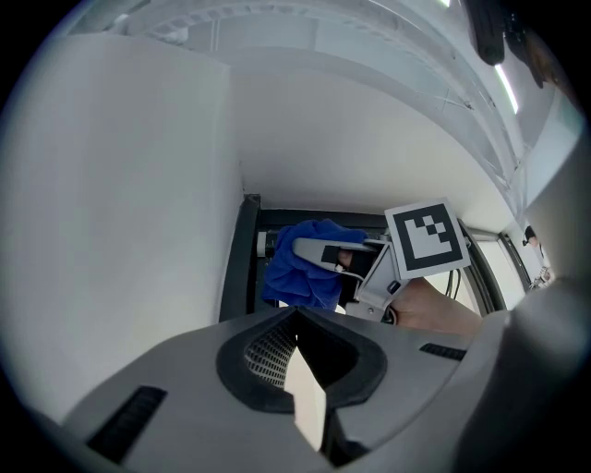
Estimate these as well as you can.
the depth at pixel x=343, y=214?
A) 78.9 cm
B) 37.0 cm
B)
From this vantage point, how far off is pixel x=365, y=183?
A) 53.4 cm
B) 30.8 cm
B)
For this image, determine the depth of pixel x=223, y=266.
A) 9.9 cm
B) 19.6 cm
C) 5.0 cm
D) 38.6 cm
B)
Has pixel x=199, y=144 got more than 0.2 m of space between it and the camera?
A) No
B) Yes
A)
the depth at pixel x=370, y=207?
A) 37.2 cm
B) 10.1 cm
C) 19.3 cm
A)
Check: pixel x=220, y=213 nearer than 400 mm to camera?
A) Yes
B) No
A)
